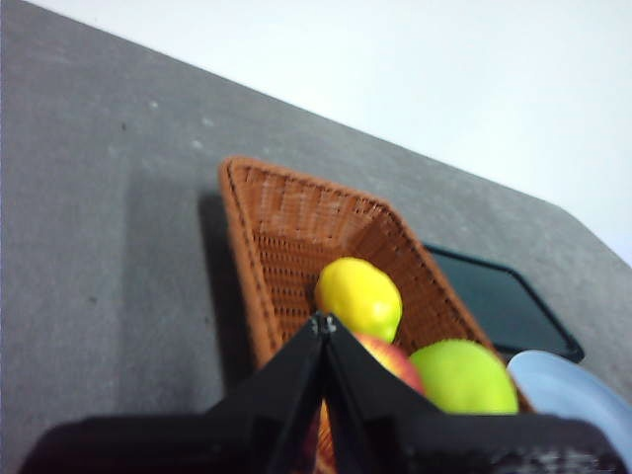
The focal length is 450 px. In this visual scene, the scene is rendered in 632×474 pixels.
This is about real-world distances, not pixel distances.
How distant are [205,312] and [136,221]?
0.103 m

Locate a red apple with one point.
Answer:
[390, 360]

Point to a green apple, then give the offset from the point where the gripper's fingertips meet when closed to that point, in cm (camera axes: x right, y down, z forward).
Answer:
[463,378], offset (8.4, 5.7, 13.6)

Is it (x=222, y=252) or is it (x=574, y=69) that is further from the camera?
(x=574, y=69)

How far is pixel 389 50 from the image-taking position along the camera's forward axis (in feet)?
2.592

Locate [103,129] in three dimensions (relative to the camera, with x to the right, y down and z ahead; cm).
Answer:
(-21.9, -10.7, 44.8)

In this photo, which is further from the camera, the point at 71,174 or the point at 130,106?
the point at 130,106

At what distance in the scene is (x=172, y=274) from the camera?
336mm

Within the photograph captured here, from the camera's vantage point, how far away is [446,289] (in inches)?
15.05

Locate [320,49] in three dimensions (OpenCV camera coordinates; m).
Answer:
(-0.005, -0.318, 0.760)

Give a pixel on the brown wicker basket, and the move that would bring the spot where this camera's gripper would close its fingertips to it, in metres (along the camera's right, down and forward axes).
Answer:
[278,236], offset (-0.042, -0.028, 0.293)

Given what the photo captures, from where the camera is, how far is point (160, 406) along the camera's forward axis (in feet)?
0.830

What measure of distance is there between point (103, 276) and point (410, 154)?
0.705 metres

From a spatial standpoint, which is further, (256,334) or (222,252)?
(222,252)

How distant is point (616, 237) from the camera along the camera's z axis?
1248 millimetres

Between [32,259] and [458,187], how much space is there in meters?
0.746

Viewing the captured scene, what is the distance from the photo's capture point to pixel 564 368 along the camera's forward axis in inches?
18.08

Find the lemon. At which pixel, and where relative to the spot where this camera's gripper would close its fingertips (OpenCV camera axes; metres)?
(360, 297), offset (0.027, 0.016, 0.186)

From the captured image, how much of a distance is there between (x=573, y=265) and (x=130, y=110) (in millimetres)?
772

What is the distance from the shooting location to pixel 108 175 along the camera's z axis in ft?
1.294

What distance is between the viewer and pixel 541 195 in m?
1.101
